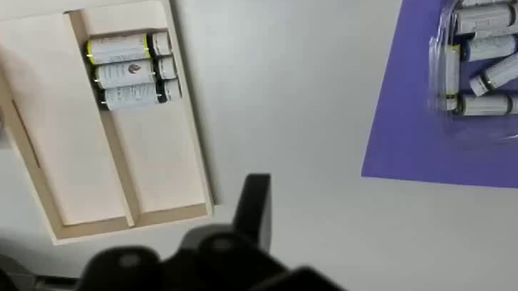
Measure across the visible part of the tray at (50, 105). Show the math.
True size ~ 18.7 cm
Edges: (0, 113), (186, 76)
Size in the image = sqrt((186 - 0)**2 + (113 - 76)**2) = 190 px
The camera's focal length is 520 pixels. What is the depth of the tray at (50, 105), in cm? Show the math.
Depth = focal length * true size / size in the image = 520 * 18.7 / 190 = 51.2 cm
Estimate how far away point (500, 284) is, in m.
0.75
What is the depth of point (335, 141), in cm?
60.7
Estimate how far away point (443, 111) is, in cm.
59.6
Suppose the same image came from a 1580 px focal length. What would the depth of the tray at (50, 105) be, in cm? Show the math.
Depth = focal length * true size / size in the image = 1580 * 18.7 / 190 = 155.5 cm
